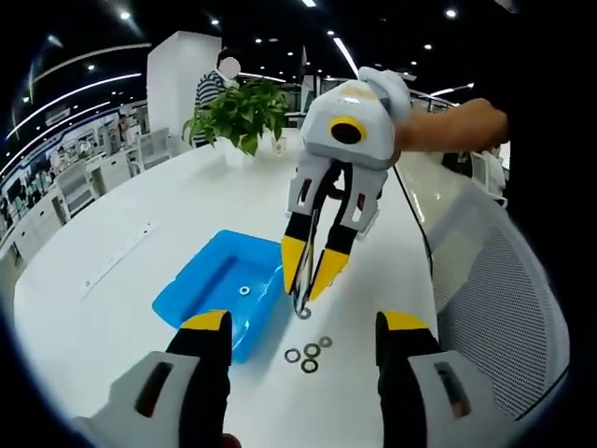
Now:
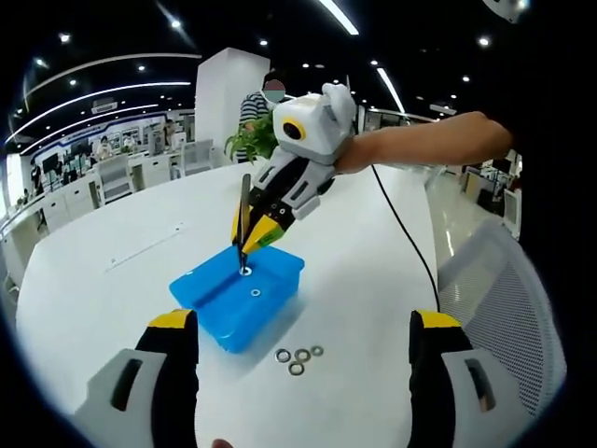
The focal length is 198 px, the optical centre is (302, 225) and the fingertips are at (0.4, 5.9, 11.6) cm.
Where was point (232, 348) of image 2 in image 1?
[240, 357]
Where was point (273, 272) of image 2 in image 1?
[257, 263]
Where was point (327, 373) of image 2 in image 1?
[342, 365]
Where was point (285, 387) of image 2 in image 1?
[299, 387]
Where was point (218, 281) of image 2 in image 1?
[202, 283]
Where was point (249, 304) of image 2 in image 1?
[242, 305]
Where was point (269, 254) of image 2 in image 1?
[247, 243]
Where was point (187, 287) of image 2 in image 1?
[171, 297]
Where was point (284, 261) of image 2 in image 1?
[265, 250]
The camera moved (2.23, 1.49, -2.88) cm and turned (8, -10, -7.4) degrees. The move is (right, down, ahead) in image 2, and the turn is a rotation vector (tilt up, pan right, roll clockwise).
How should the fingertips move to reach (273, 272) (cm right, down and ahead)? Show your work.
Same point in image 1: (257, 263)
Lens distortion: small
With the camera's turn undone = (257, 263) rotated by (-8, 10, 7.4) degrees = (285, 287)
Shift in y = 287 − 272 = 15 px
Pixels from centre = 287 − 225 = 62 px
Depth = (focal length × move down − pixels from centre × move ahead) ÷ shift = (198 × 1.49 − 62 × (-2.88)) ÷ 15 = (295.02 − (-178.56)) ÷ 15 = 473.58 ÷ 15 = 31.6 cm
Right of the camera ≈ -4.7 cm
Down from the camera ≈ 7.7 cm
Offset = (right, down, depth) − fingertips = (-4.7, 7.7, 31.6) − (0.4, 5.9, 11.6) = (-5.1, 1.8, 20.0) cm
Between the fingers? no
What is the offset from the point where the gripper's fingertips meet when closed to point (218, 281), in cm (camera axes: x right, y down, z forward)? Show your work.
Same point in image 1: (202, 283)
Lens distortion: large, but it mostly cancels out here
With the camera's turn undone = (202, 283) rotated by (-8, 10, 7.4) degrees = (231, 298)
Shift in y = 298 − 281 = 17 px
Pixels from centre = 298 − 225 = 73 px
Depth = (focal length × move down − pixels from centre × move ahead) ÷ shift = (198 × 1.49 − 73 × (-2.88)) ÷ 17 = (295.02 − (-210.24)) ÷ 17 = 505.26 ÷ 17 = 29.7 cm
Right of the camera ≈ -13.9 cm
Down from the camera ≈ 9.3 cm
Offset = (right, down, depth) − fingertips = (-13.9, 9.3, 29.7) − (0.4, 5.9, 11.6) = (-14.3, 3.4, 18.1) cm
Between the fingers? no
